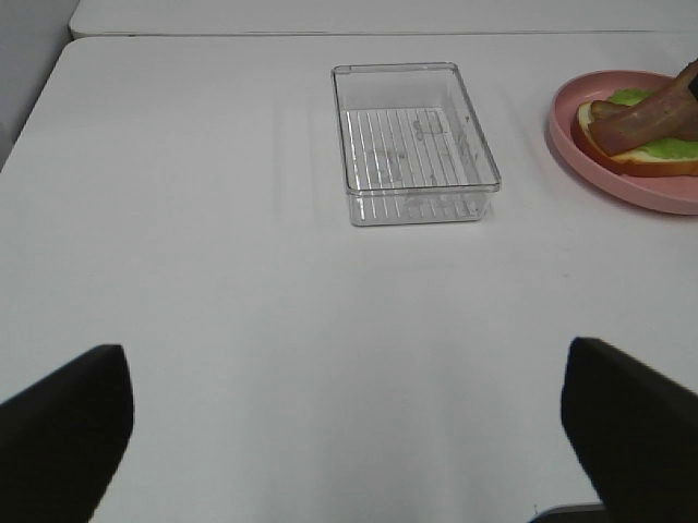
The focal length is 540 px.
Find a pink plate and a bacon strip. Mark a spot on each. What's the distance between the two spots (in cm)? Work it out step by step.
Pink plate: at (668, 195), depth ≈ 48.2 cm
Bacon strip: at (652, 119), depth ≈ 51.9 cm
Offset in the image plane ≈ 7.6 cm
Depth offset = 51.9 - 48.2 = 3.7 cm
Straight-line distance = sqrt(offset in the image plane^2 + depth offset^2) = sqrt(7.6^2 + 3.7^2) = 8.5 cm
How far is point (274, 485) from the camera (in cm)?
33.7
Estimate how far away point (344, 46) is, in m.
0.685
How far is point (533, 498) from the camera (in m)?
0.335
